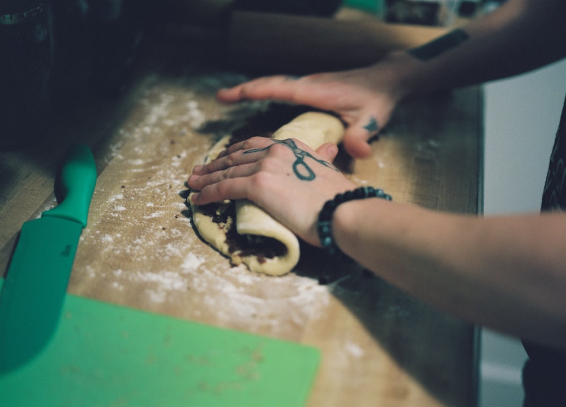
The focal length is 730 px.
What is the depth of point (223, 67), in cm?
109.3
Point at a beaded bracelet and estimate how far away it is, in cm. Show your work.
Position in the image: (332, 207)
Opposite edges: (318, 236), (371, 186)
Span in pixels = √((371 − 318)² + (236 − 186)²) = 73 px
Actual span ≈ 6.9 cm
Distance from the camera = focal length × actual span / span in pixels = 730 × 6.9 / 73 = 69.0 cm
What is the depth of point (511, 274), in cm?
60.8
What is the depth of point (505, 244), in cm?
61.4
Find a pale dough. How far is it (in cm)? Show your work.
Position in the image: (254, 213)
Opposite edges: (231, 261), (320, 113)
Span in pixels = √((320 − 231)² + (261 − 113)²) = 173 px
Actual span ≈ 17.6 cm
Distance from the camera = focal length × actual span / span in pixels = 730 × 17.6 / 173 = 74.3 cm
